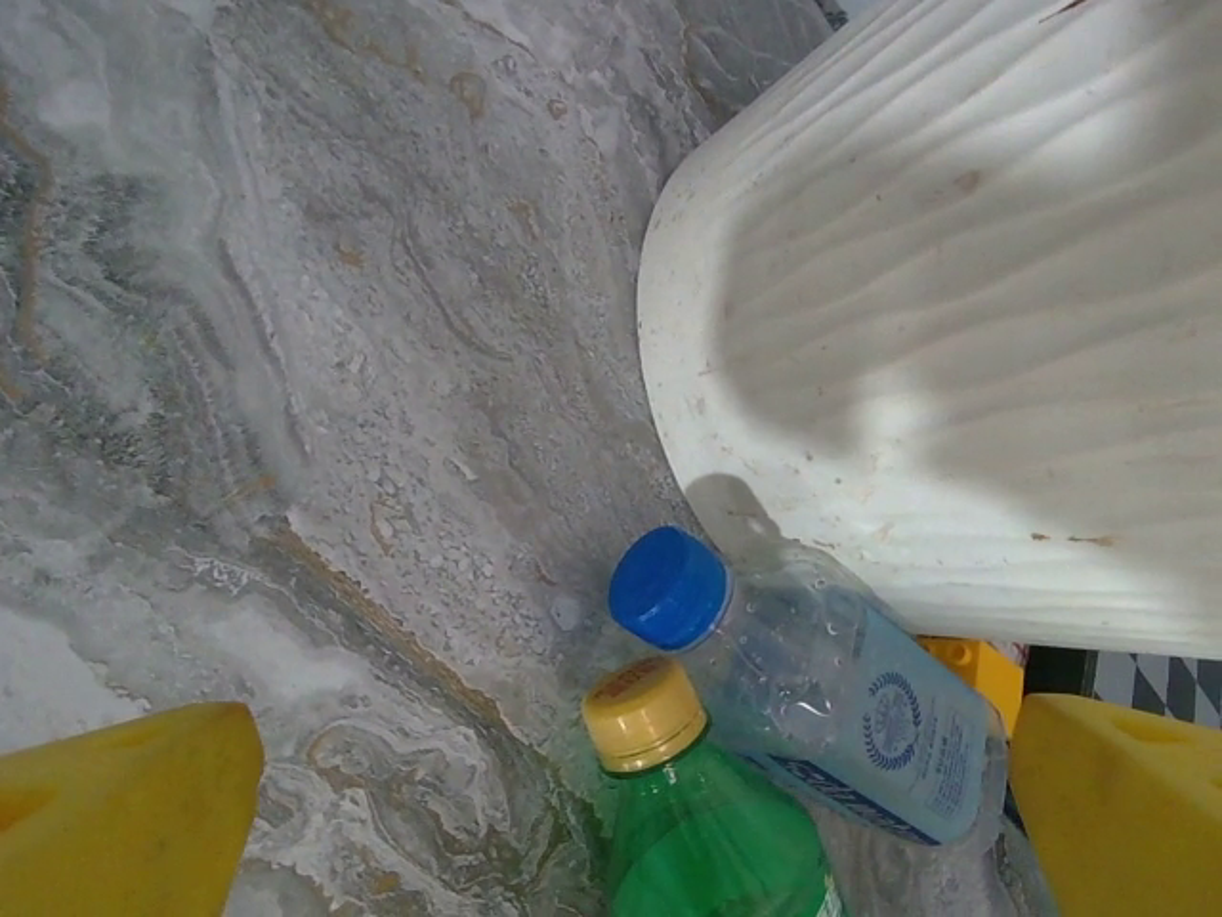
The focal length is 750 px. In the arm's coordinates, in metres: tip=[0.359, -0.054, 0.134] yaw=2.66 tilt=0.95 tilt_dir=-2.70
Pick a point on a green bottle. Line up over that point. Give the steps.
Green bottle: at (711, 841)
Spot straight below the gripper: (322, 699)
Error right in the image ≈ 0.085 m
Error up in the image ≈ -0.036 m
Image right, in the arm's axes = (cos(yaw), sin(yaw)) = (cos(2.66), sin(2.66)) = (-0.886, 0.463)
Image up, in the arm's axes = (-sin(yaw), cos(yaw)) = (-0.463, -0.886)
Move = error right × image right + error up × image up = 0.085 × (-0.886, 0.463) + (-0.036) × (-0.463, -0.886) = (-0.059, 0.071) m
New position = tip + move = (0.359, -0.054) + (-0.059, 0.071) = (0.300, 0.017) m
Length of the move = √((-0.059)² + 0.071²) = 0.092 m
Lined up before the move (within 0.02 m)? 0.092 ≥ 0.02, so no
